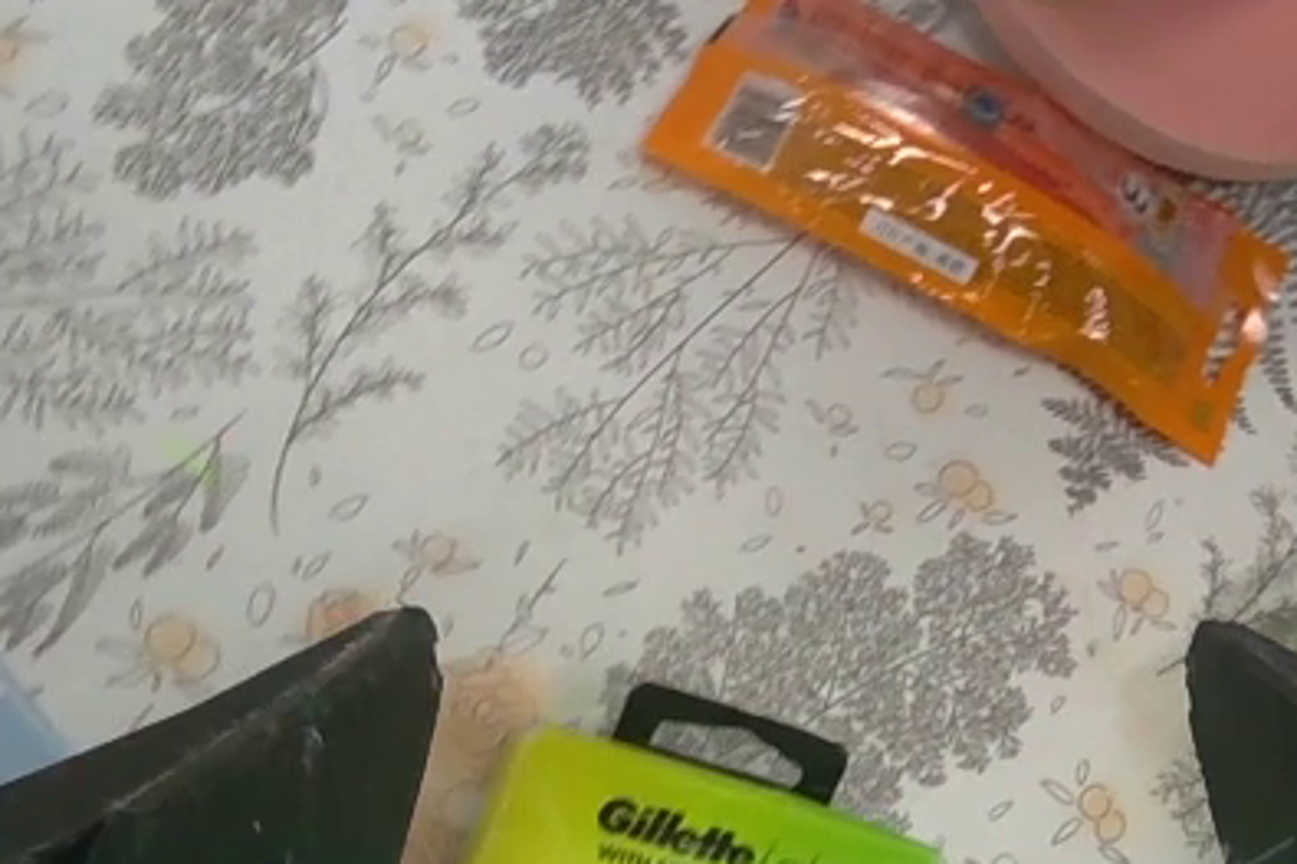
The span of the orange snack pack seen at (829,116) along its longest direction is 18.3cm.
